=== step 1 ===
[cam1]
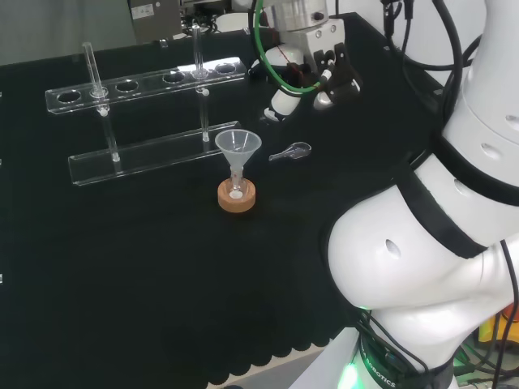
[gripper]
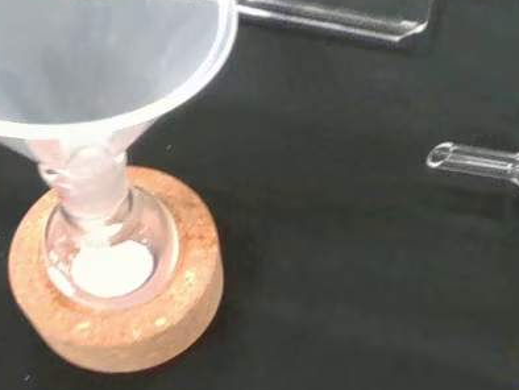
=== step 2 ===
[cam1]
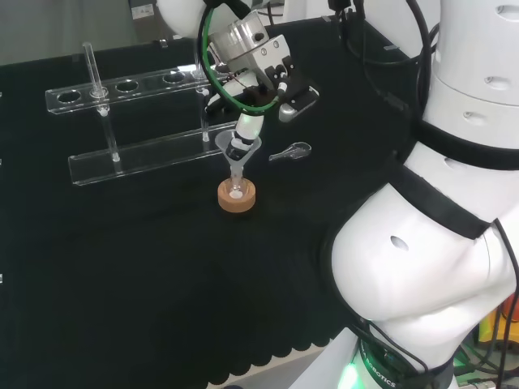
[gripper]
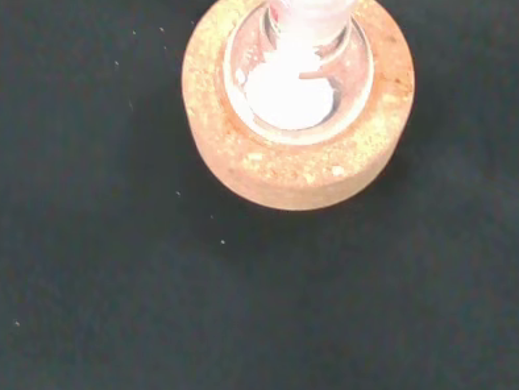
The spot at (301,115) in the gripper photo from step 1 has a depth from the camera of 37.8 cm.
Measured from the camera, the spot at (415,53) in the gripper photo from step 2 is 30.9 cm away.
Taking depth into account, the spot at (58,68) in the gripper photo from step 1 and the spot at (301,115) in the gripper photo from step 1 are 15.5 cm apart.
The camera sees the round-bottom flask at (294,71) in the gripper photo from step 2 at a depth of 25.4 cm.
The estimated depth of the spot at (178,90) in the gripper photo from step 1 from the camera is 20.9 cm.
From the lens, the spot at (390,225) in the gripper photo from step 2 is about 28.8 cm away.
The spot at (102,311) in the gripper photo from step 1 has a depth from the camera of 29.5 cm.
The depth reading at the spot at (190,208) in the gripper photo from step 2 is 29.0 cm.
